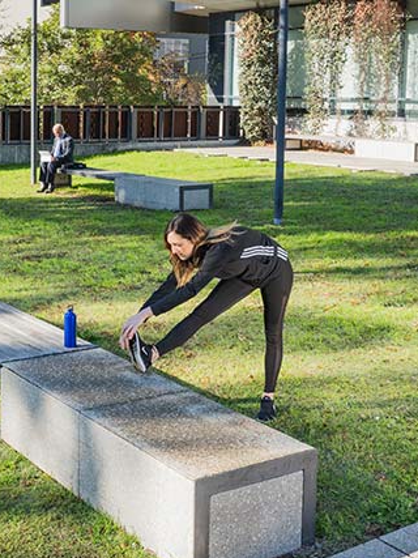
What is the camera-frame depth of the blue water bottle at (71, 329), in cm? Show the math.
Opposite edges: (70, 305), (70, 348)
Actual size across the line of sight ~ 28.0 cm
Size in the image = 348 - 305 = 43 px
Focal length ~ 980 px
Depth = focal length * actual size / size in the image = 980 * 28.0 / 43 = 638.1 cm
